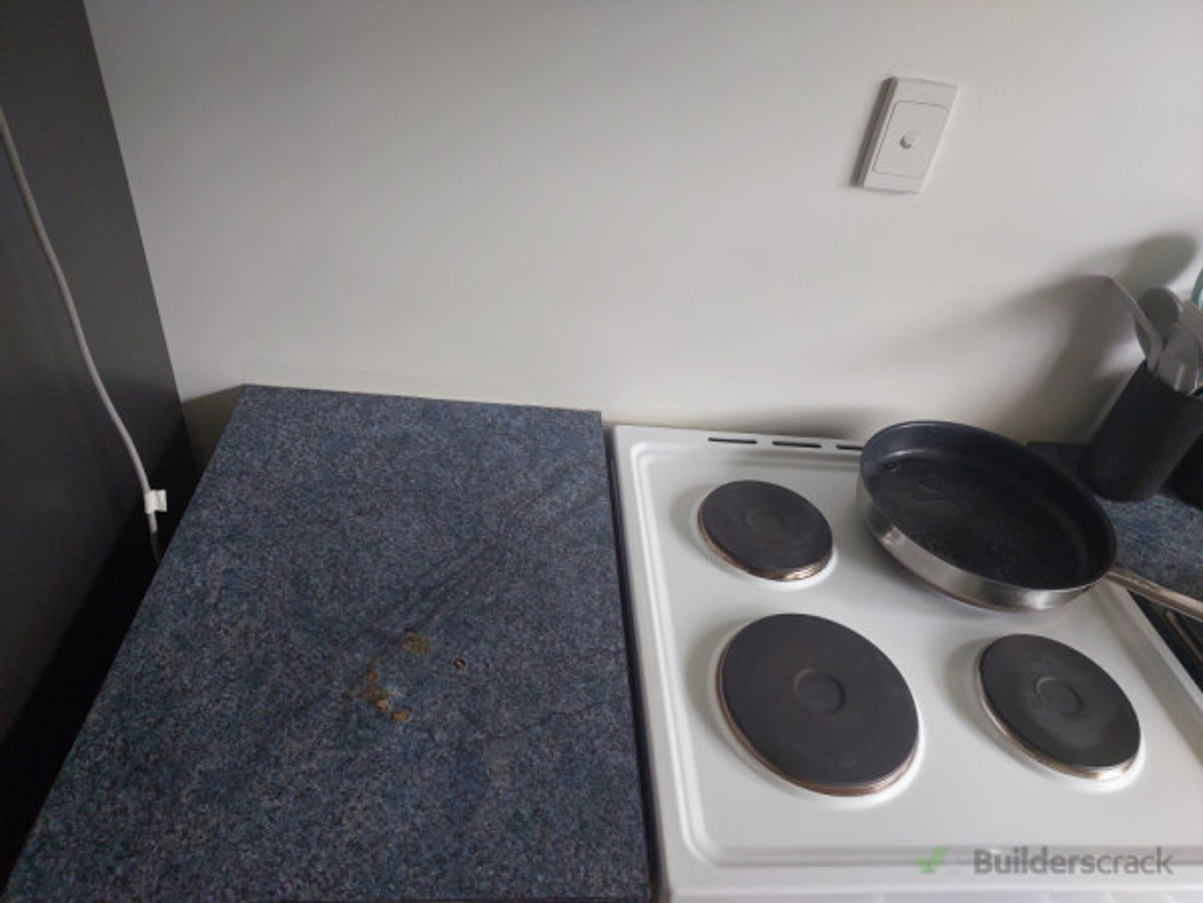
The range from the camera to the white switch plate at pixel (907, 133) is 0.881 metres.
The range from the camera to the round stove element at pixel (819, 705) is 0.777 metres.
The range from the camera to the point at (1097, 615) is 0.930 metres.
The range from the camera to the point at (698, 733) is 0.768 metres.
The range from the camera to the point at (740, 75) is 0.853 metres.
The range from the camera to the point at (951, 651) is 0.868 metres.
